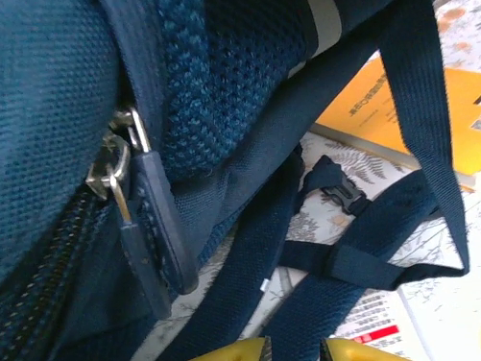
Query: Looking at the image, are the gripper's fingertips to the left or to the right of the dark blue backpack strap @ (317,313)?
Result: Left.
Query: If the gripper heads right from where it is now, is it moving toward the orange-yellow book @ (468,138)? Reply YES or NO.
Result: YES.
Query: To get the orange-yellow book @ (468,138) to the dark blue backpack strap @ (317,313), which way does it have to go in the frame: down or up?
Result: Down.
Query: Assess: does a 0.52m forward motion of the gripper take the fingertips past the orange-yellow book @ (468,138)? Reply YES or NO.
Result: YES.
